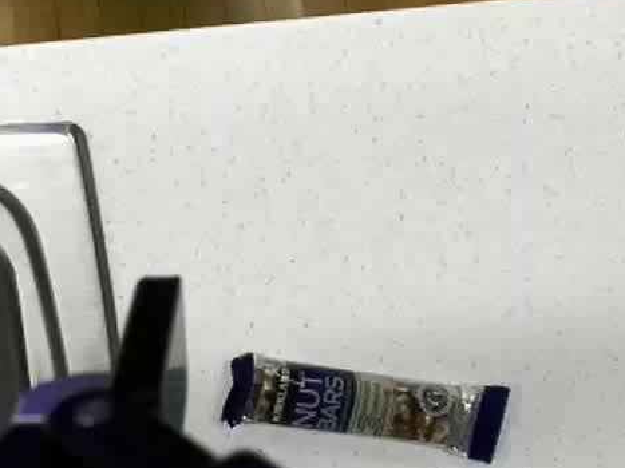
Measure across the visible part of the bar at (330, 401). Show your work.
Physical size ≈ 16.2 cm
Opposite edges: (229, 387), (502, 425)
Apparent size = √((502 - 229)² + (425 - 387)²) = 276 px
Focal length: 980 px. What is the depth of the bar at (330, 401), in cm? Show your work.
Distance from the camera = focal length · physical size / apparent size = 980 · 16.2 / 276 = 57.5 cm
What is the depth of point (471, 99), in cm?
55.4
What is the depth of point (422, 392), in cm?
55.5
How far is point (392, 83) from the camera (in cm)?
54.6
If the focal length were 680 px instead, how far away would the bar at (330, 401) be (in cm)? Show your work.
Distance from the camera = focal length · physical size / apparent size = 680 · 16.2 / 276 = 39.9 cm
